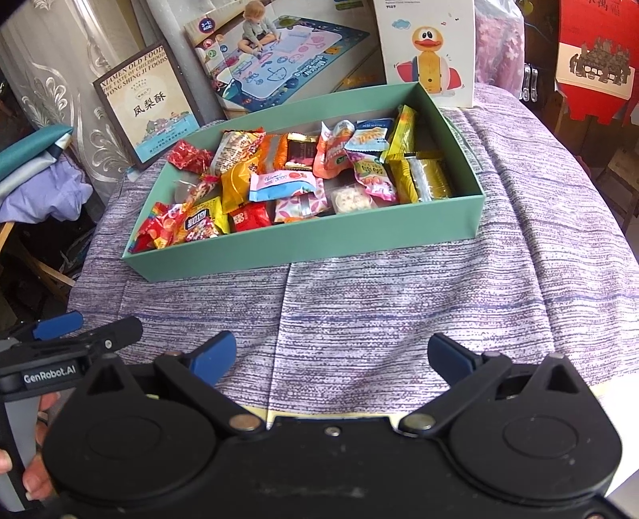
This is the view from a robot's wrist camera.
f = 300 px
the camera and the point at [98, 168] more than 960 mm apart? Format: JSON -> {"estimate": false}
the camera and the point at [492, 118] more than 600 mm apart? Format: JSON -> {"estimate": false}
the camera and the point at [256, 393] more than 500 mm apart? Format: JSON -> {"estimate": false}
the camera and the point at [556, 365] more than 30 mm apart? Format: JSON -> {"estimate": true}
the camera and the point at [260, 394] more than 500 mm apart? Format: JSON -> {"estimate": false}
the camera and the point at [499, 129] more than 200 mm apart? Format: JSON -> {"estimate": true}
